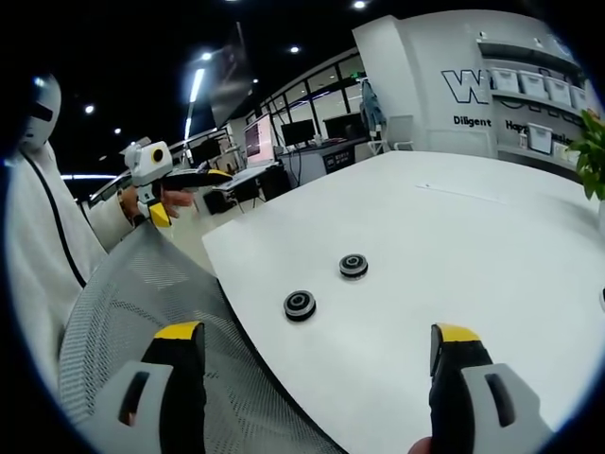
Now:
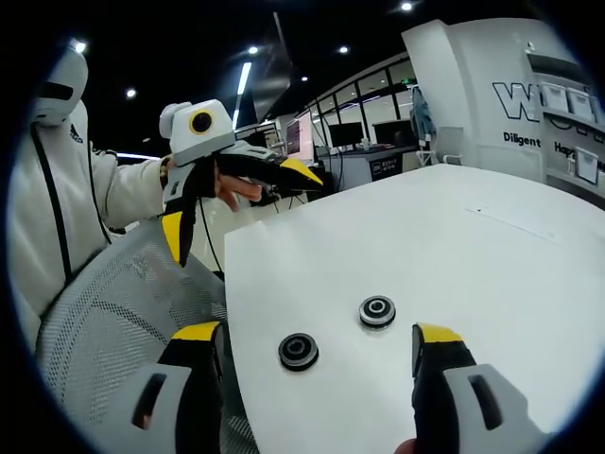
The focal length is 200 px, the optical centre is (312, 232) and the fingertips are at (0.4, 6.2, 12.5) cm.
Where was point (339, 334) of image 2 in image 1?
[325, 285]
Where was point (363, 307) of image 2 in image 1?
[342, 263]
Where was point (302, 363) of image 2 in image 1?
[304, 312]
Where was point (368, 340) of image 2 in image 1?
[349, 288]
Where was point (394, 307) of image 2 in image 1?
[366, 260]
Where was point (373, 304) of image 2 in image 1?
[350, 259]
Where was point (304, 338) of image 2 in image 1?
[303, 293]
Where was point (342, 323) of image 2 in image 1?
[326, 277]
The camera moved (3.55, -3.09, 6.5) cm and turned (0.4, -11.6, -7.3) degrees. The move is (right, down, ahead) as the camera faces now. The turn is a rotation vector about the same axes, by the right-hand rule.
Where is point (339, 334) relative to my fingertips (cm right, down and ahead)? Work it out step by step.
Match in image 1: (325, 285)
Lens distortion: too large to triangulate
Depth by eye ~ 20.8 cm
Right of the camera ~ 3.1 cm
Down from the camera ~ 11.8 cm
From the fingertips = (right, down, depth) - fingertips = (3.1, 11.8, 20.8) - (0.4, 6.2, 12.5) = (2.7, 5.6, 8.3) cm
Between the fingers? no
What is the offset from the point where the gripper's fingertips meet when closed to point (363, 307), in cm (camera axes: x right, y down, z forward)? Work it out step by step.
Match in image 1: (342, 263)
Lens distortion: too large to triangulate
Depth by eye ~ 21.5 cm
Right of the camera ~ 5.9 cm
Down from the camera ~ 8.8 cm
From the fingertips = (right, down, depth) - fingertips = (5.9, 8.8, 21.5) - (0.4, 6.2, 12.5) = (5.5, 2.6, 9.0) cm
Between the fingers? no
